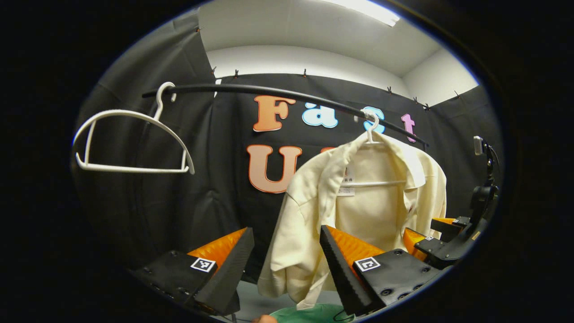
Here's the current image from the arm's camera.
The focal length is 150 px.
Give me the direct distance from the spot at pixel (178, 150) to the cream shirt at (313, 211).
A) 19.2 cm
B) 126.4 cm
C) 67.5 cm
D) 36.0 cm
C
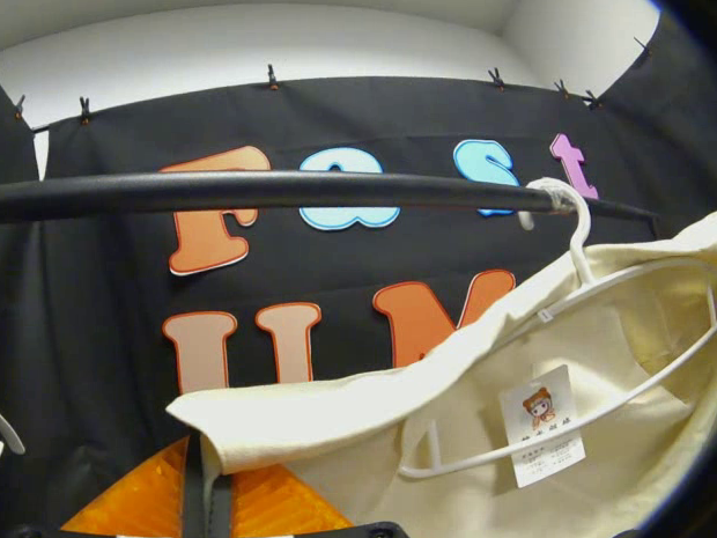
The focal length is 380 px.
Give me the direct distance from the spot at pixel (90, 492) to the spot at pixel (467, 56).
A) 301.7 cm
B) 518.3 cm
A
